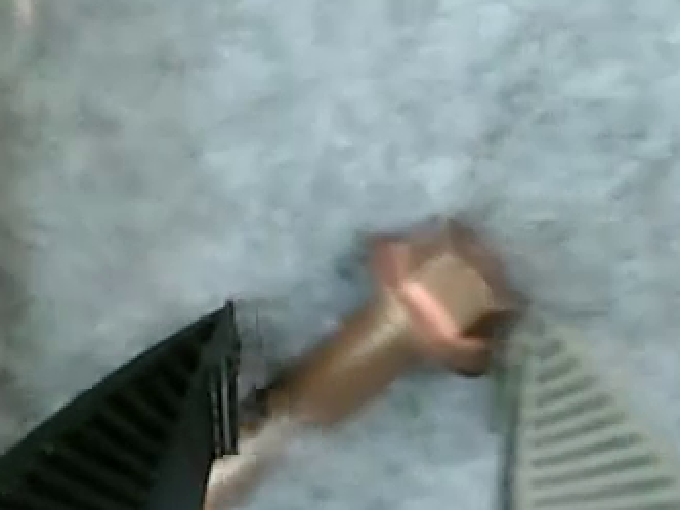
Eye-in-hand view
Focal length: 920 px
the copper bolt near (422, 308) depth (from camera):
5 inches.
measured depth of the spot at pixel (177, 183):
4 inches.
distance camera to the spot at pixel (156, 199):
4 inches.
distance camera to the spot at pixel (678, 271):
5 inches.
